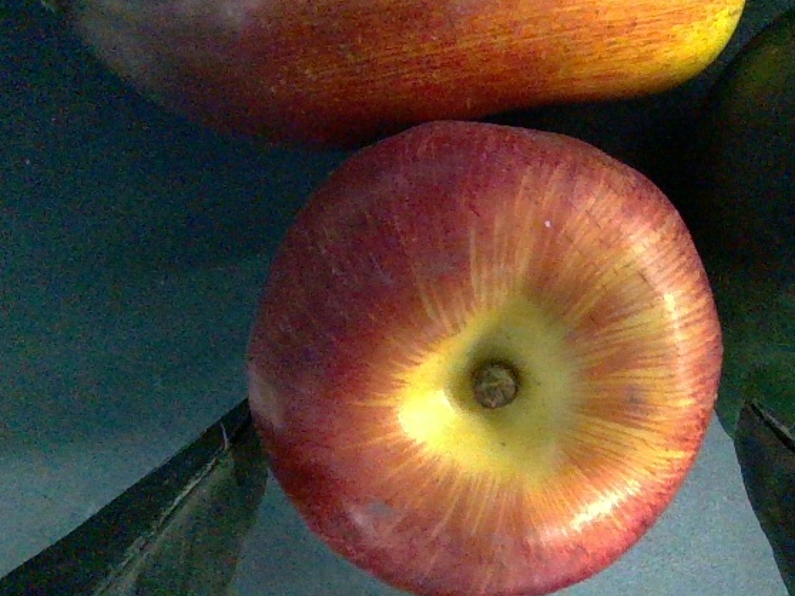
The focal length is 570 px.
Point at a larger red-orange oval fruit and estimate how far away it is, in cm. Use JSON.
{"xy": [399, 27], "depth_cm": 7.9}
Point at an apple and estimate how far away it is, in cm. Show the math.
Location: (485, 365)
Edges: (409, 589), (559, 136)
Span in pixels = sqrt((559 - 409)^2 + (589 - 136)^2) = 477 px
True span: about 6.5 cm
Distance from the camera = focal length * true span / span in pixels = 570 * 6.5 / 477 = 7.8 cm
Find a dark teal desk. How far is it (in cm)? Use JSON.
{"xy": [114, 255], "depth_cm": 13.9}
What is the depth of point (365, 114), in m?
0.09
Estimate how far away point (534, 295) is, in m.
0.07
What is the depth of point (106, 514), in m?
0.07
